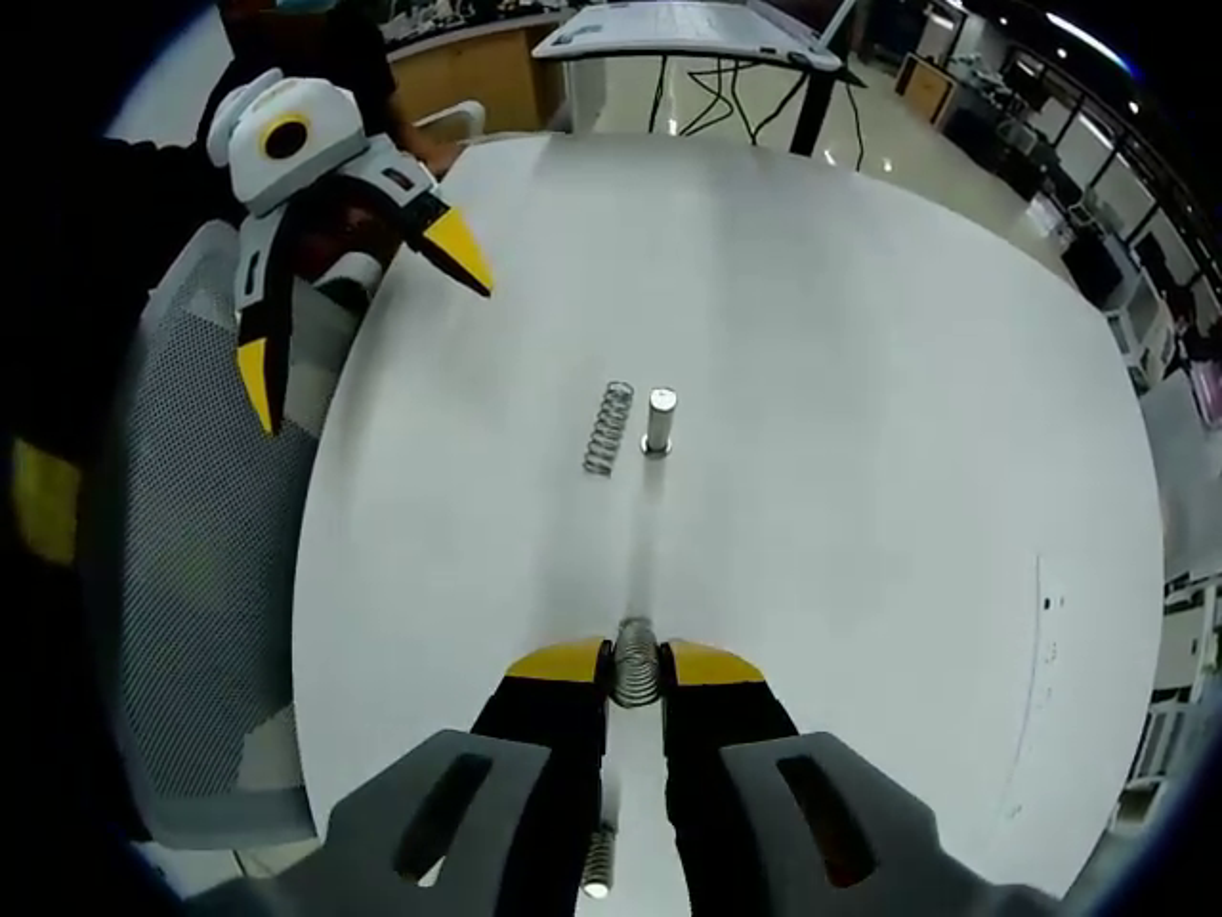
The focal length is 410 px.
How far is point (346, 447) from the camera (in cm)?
22.5
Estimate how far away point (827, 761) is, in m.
0.048
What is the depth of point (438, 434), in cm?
22.7
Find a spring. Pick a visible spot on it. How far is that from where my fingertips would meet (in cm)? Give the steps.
Where the fingertips would meet: pixel (639, 651), depth ≈ 12.5 cm
Spring: pixel (617, 400), depth ≈ 22.6 cm
Ahead = object depth − fingertip depth = 22.6 − 12.5 = 10.1 cm
Right of the fingertips ≈ -1.0 cm
Down from the fingertips ≈ -9.9 cm
Straight-line distance = √(ahead² + right² + down²) = √(10.1² + (-1.0)² + (-9.9)²) = 14.2 cm
